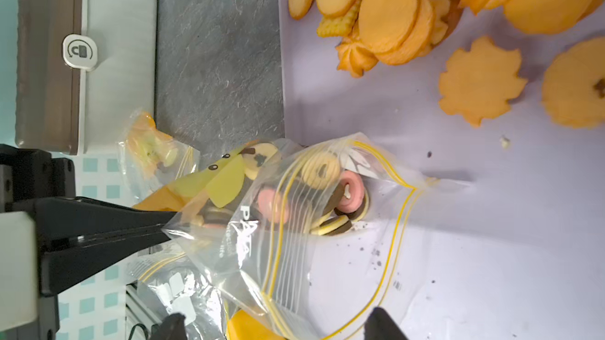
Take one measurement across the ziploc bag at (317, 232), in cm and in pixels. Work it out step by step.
Actual size ≈ 13.7 cm
Edge pixels: (240, 191), (419, 287)
Apparent size = √((419 − 240)² + (287 − 191)²) = 203 px
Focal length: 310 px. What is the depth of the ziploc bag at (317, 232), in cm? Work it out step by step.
Depth = focal length × actual size ÷ apparent size = 310 × 13.7 ÷ 203 = 20.9 cm
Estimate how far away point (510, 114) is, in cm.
17.3
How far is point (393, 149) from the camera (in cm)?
22.5
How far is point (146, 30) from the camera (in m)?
0.60
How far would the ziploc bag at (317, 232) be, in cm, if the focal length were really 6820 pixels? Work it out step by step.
Depth = focal length × actual size ÷ apparent size = 6820 × 13.7 ÷ 203 = 460.3 cm
